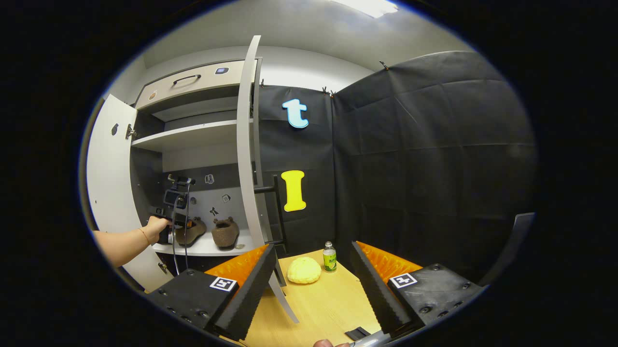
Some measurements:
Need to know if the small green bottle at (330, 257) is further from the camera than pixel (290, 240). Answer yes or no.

no

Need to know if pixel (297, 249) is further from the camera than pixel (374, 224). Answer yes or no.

yes

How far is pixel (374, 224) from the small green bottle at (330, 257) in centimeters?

approx. 44.1 centimetres

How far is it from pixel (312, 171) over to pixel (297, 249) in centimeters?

approx. 74.4 centimetres

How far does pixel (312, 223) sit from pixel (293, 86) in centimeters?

approx. 134.1 centimetres

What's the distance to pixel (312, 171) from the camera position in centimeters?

approx. 120.6 centimetres

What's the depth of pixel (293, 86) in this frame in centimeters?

approx. 112.1 centimetres

